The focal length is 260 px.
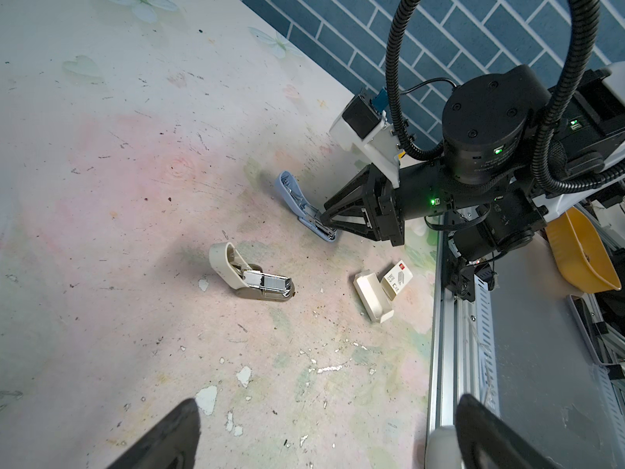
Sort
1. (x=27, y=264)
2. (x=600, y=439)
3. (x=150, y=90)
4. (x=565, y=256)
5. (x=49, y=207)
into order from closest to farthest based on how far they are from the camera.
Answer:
(x=27, y=264) → (x=49, y=207) → (x=150, y=90) → (x=600, y=439) → (x=565, y=256)

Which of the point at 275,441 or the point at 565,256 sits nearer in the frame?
the point at 275,441

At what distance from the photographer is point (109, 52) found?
371mm

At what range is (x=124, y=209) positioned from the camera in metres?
0.278

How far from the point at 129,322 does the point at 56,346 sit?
46mm

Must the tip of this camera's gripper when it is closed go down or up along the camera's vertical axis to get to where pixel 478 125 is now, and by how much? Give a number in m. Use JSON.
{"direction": "up", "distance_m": 0.132}

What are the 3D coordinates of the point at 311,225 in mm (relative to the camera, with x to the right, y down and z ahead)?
(-1, -9, 365)

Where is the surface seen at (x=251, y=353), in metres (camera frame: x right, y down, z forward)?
(-0.060, 0.111, 0.258)

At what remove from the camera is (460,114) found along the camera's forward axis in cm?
20.2

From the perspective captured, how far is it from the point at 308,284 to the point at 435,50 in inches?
21.83

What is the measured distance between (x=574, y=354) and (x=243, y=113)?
2.584 ft

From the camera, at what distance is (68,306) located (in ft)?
0.722

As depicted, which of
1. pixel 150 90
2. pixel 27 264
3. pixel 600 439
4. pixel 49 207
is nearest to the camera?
pixel 27 264

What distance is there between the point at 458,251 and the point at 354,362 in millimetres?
308

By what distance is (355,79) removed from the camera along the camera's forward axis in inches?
26.13

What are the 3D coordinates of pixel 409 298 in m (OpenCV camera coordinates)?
(0.149, 0.092, 0.387)

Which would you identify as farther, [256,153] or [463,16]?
[463,16]

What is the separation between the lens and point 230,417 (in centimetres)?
22.5

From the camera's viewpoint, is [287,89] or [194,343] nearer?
[194,343]

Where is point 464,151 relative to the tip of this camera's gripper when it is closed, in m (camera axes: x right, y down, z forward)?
(0.111, -0.115, 0.108)

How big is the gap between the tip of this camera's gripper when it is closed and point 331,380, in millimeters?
210

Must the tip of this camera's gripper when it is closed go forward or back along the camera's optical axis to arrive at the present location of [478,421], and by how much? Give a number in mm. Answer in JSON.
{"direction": "back", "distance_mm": 18}

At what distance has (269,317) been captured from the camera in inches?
11.14

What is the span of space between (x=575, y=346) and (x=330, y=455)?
0.631m

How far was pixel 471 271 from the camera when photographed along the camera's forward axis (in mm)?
461

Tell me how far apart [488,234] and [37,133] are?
0.585m

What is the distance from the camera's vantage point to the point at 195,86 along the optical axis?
40.8 cm
